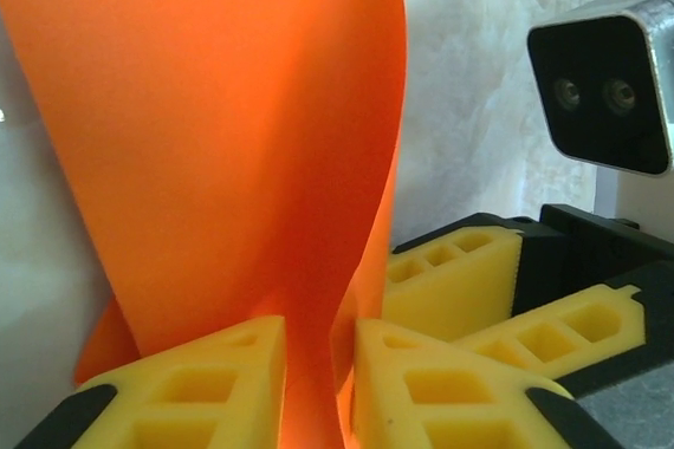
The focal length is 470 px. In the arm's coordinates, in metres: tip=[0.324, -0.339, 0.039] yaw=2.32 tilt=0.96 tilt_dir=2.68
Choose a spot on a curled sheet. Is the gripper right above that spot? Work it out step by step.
Curled sheet: at (232, 118)
Spot straight below the gripper: (243, 308)
Error right in the image ≈ -0.008 m
Error up in the image ≈ 0.044 m
Image right, in the arm's axes = (cos(yaw), sin(yaw)) = (cos(2.32), sin(2.32)) = (-0.681, 0.732)
Image up, in the arm's axes = (-sin(yaw), cos(yaw)) = (-0.732, -0.681)
Move = error right · image right + error up · image up = -0.008 · (-0.681, 0.732) + 0.044 · (-0.732, -0.681) = (-0.027, -0.036) m
Goal = tip + move = (0.324, -0.339) + (-0.027, -0.036) = (0.297, -0.375) m
Distance to move = √((-0.027)² + (-0.036)²) = 0.045 m
Lined up (within 0.02 m)? 0.045 ≥ 0.02, so no
